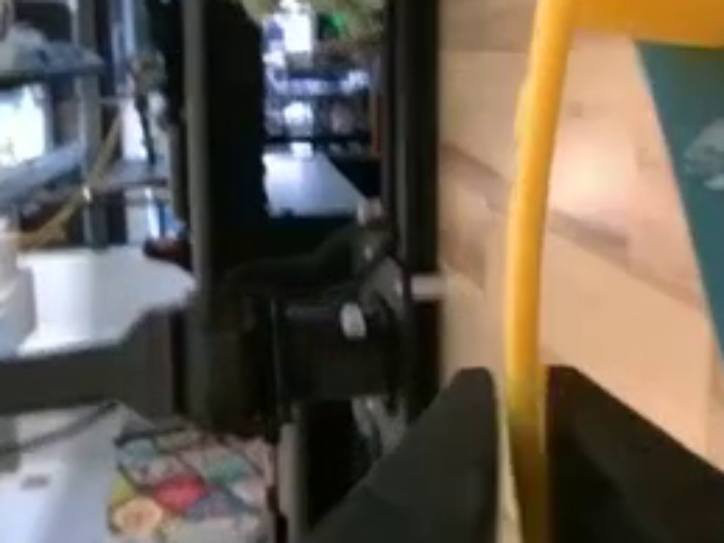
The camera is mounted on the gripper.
**Question:** Of point 602,452 and point 9,382, which has the smaller depth? Reply in plain English.
**Answer:** Point 602,452 is closer to the camera.

**Question:** Of point 596,334 and point 116,524, which has the smaller depth? Reply in plain English.
**Answer:** Point 596,334 is closer to the camera.

**Question:** Of point 401,348 and point 577,242, which has the smaller depth? Reply in plain English.
**Answer:** Point 577,242 is closer to the camera.

**Question:** depth of point 401,113
Reply in plain English.
**Answer:** The camera is 0.520 metres from point 401,113.

**Question:** distance from point 401,113 to point 9,382? Reply in plain English.
**Answer:** It comes to 0.311 metres.

**Question:** I want to know how far point 577,242 is from point 602,452. Reply in plain English.
**Answer:** It comes to 0.251 metres.

**Question:** What's the length of the vector from point 596,334 to point 401,348? Reply in plain English.
**Answer:** roughly 0.234 metres

